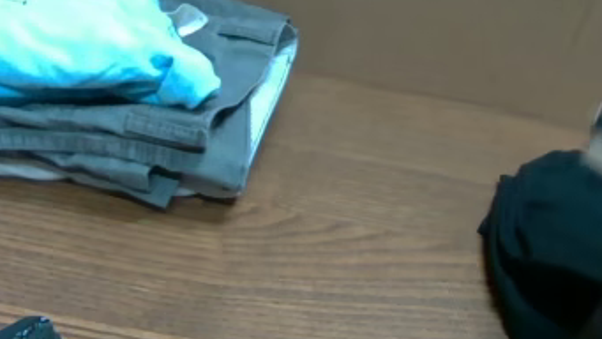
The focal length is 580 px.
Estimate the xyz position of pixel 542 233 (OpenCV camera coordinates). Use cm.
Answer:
(16.9, 4.5, 39.2)

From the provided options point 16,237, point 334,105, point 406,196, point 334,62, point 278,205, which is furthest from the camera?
point 334,62

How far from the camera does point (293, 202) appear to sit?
0.418 meters

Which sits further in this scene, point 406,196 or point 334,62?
point 334,62

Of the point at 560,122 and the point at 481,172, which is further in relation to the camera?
the point at 560,122

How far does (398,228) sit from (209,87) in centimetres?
16.8

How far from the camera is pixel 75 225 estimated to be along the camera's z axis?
0.363 meters

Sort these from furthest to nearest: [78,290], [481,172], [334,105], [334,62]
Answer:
[334,62], [334,105], [481,172], [78,290]

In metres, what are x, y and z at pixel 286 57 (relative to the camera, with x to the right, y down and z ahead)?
(-0.011, -0.093, 0.474)

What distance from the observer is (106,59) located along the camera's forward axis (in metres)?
0.334

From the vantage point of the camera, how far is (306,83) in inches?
23.33

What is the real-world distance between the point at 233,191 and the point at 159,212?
0.054m

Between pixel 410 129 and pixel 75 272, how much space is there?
1.082ft

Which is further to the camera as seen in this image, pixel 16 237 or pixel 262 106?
pixel 262 106

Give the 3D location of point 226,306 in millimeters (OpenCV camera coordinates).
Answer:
(-41, 76, 326)

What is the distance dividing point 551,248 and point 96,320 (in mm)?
283

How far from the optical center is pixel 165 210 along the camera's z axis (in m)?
0.388

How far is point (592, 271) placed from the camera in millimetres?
346

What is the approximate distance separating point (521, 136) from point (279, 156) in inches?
10.38

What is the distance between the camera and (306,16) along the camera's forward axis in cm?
58.2

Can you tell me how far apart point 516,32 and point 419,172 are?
0.202 meters

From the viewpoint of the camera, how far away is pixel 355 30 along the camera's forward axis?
1.916 ft

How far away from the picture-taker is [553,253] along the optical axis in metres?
0.367
